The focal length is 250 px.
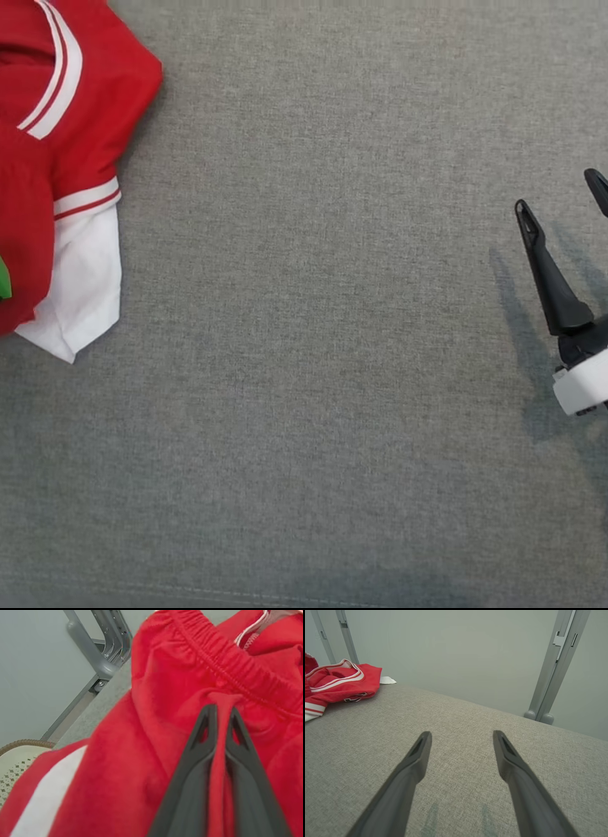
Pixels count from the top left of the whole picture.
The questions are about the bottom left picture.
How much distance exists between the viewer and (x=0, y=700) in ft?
1.767

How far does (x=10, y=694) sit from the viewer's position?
550mm

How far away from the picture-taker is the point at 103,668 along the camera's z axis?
69.4 centimetres

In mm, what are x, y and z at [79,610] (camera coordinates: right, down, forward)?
(-164, -262, 598)

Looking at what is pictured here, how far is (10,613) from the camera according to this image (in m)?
0.514

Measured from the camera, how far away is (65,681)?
0.640m

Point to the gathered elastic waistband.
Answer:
(243,677)

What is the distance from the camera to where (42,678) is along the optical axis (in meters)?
0.592

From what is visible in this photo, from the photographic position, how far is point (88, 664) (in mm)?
681

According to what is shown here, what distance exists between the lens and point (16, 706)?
1.858 feet
